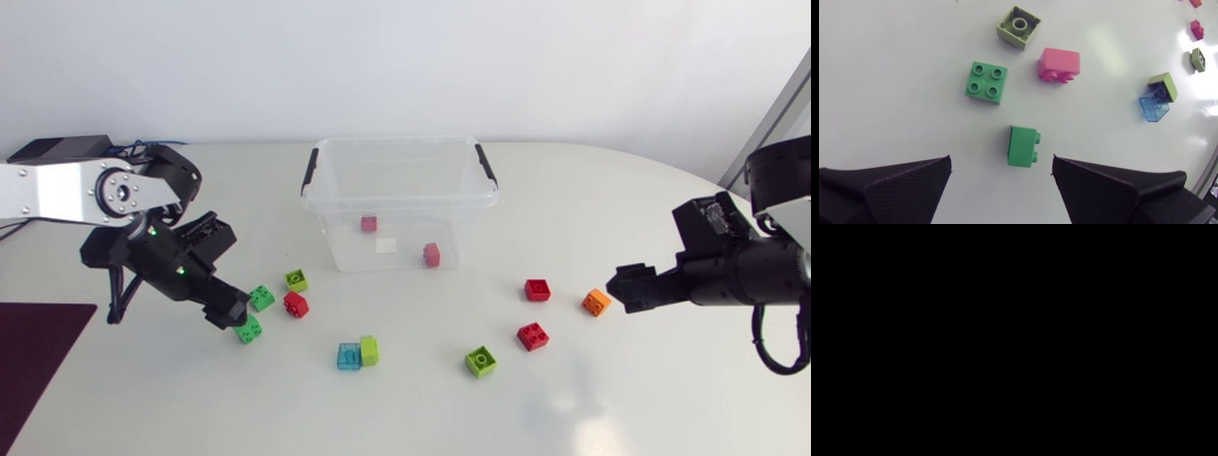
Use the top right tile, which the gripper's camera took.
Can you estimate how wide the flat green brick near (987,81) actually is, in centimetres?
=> 3.1 centimetres
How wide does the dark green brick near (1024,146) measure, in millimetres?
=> 21 millimetres
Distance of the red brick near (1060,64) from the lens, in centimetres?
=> 13.7 centimetres
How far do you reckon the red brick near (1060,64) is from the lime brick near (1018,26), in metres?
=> 0.057 metres
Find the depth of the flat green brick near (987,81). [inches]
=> 5.9 inches
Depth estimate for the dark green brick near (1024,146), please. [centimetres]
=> 13.8 centimetres
